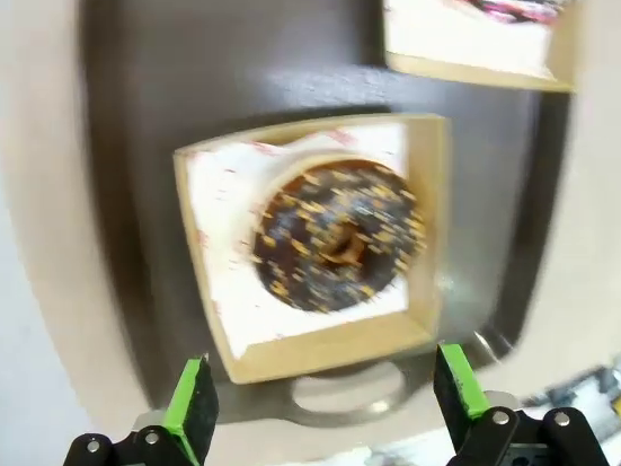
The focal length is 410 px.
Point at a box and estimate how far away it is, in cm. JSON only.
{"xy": [393, 333], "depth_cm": 25.4}
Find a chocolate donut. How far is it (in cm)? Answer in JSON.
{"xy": [340, 229], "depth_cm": 20.3}
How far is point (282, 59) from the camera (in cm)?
19.8
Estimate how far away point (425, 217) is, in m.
0.224
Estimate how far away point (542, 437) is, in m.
0.087
